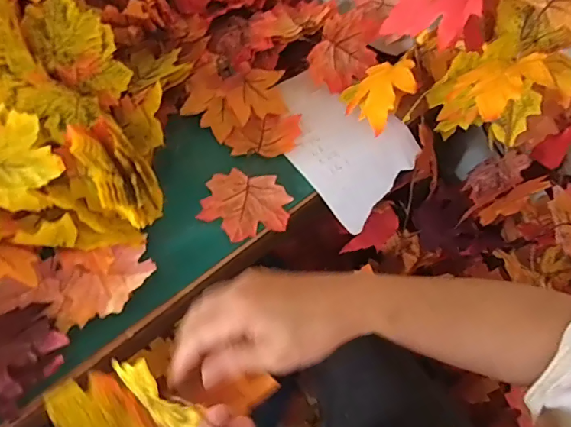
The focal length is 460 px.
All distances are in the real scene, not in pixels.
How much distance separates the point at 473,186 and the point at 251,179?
321 millimetres

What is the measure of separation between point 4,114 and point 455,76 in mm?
421

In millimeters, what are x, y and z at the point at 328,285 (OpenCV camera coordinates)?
(28, 48, 309)

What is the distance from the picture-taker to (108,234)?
0.44 metres

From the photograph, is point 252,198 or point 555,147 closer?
point 252,198

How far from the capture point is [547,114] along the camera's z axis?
0.55 meters

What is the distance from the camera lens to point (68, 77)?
47.1cm

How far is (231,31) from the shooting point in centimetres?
58.8

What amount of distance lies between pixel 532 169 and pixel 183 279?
48.8 centimetres

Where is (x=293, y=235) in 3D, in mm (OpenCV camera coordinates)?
(16, 42, 865)

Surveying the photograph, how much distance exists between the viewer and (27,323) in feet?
1.36

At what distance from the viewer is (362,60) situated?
1.814 ft

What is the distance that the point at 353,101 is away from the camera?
53.8 centimetres

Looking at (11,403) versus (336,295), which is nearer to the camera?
(336,295)

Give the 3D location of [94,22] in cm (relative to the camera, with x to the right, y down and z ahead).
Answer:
(-19.1, -19.0, 45.8)

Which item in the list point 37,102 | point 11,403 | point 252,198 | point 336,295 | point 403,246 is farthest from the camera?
point 403,246

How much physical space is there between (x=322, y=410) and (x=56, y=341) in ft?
1.24

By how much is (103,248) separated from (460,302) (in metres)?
0.32

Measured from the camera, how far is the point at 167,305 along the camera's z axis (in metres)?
0.45

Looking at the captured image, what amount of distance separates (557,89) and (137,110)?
459 millimetres

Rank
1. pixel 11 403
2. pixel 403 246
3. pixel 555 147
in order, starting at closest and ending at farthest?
pixel 11 403, pixel 555 147, pixel 403 246

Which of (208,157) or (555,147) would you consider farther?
(555,147)

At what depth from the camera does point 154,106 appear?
464 mm
